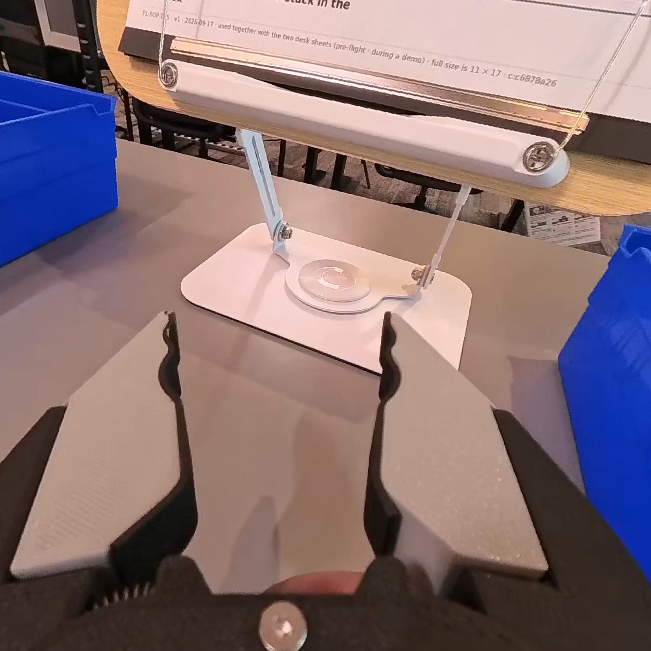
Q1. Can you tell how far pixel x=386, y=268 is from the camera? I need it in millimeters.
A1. The camera is 395 mm from pixel x=386, y=268.

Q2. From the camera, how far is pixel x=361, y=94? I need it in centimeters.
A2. It's about 21.1 cm away.

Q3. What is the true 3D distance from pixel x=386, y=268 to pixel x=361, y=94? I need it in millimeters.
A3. My estimate is 198 mm.

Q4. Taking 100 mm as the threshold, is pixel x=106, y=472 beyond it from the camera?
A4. Nope.

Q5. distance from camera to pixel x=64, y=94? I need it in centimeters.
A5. Somewhere near 37.3 cm.

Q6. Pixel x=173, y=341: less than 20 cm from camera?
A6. Yep.

